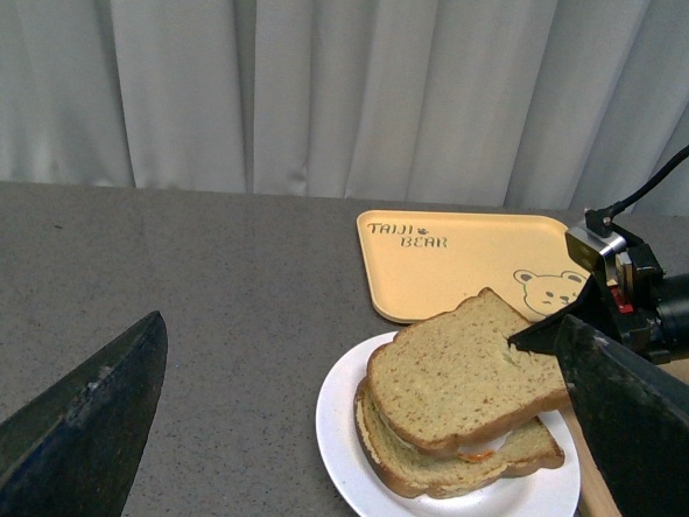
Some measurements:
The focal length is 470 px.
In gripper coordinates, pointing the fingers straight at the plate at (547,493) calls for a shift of 16 centimetres right and 25 centimetres down.
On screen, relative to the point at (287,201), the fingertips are lower.
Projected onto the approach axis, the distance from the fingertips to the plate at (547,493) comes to 12 centimetres.
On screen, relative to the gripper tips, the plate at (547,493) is lower.
